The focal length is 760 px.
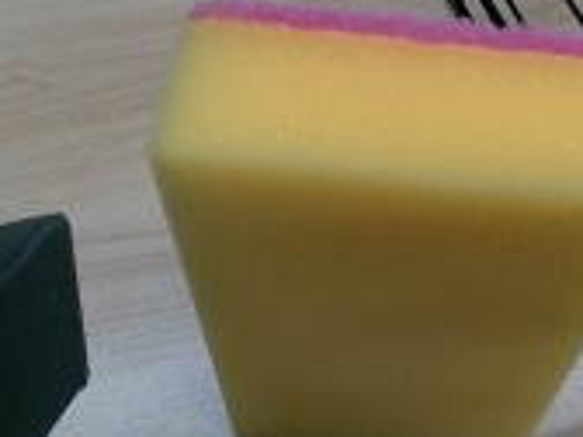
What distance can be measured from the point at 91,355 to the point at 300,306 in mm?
94

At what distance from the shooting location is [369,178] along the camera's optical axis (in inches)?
3.89

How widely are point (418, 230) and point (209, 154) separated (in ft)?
0.100

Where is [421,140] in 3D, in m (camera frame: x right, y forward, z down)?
(0.018, 0.099, -0.010)

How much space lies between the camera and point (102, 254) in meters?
0.219

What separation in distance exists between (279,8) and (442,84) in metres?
0.028

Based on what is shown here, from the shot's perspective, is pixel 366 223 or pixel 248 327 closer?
pixel 366 223

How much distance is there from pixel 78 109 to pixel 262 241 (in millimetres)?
157

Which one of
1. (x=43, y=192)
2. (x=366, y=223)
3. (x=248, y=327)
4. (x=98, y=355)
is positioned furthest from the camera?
(x=43, y=192)

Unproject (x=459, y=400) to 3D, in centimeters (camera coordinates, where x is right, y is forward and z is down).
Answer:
(3.5, 15.2, 3.7)

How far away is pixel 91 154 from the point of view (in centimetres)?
24.0

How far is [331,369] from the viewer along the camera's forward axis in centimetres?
14.7

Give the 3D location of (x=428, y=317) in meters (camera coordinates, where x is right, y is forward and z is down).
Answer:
(0.023, 0.124, 0.016)

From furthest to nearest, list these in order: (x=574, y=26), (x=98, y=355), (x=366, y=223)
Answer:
(x=574, y=26) > (x=98, y=355) > (x=366, y=223)

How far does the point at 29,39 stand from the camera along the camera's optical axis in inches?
10.60

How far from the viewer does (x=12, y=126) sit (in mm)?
247

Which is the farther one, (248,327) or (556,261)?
(248,327)

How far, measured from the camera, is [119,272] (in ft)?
0.710

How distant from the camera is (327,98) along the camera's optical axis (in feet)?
0.339

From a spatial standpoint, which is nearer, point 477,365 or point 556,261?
point 556,261

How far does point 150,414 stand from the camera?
193 millimetres

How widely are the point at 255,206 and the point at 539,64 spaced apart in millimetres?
46

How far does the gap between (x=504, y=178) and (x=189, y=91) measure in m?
0.044
